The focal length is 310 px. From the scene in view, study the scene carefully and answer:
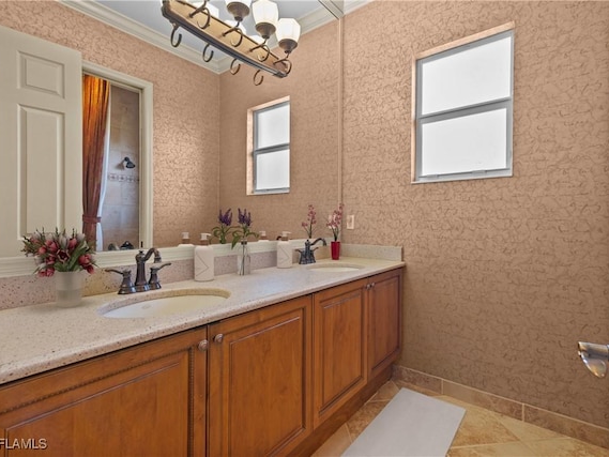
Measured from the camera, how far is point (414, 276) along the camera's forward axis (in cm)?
222

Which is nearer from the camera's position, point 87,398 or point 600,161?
point 87,398

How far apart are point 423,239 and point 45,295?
2.04 metres

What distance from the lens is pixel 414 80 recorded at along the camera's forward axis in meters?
2.20

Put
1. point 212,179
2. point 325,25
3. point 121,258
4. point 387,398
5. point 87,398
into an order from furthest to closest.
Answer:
point 325,25 → point 387,398 → point 212,179 → point 121,258 → point 87,398

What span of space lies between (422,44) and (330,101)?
75cm

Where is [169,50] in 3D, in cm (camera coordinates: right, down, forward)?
(-61, -81, 145)

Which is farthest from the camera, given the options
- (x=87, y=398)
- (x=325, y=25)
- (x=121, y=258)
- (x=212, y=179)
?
(x=325, y=25)

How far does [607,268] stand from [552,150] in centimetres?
68

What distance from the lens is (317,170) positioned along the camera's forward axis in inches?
96.6

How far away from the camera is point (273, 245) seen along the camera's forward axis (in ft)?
6.80

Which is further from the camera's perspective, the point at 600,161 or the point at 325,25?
the point at 325,25

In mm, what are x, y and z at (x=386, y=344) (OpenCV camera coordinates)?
(558, 778, 2090)

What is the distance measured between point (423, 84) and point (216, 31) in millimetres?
1454

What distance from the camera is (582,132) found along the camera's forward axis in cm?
160

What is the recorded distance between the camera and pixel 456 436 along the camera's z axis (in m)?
1.69

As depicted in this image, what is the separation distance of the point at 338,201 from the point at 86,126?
1733 millimetres

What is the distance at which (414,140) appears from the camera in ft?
7.31

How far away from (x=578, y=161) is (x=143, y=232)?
2.20 meters

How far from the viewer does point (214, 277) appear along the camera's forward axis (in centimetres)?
164

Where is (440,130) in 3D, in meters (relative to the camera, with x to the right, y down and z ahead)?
(0.96, -0.70, 2.18)

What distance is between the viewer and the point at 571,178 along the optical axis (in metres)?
1.64

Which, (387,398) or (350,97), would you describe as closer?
(387,398)
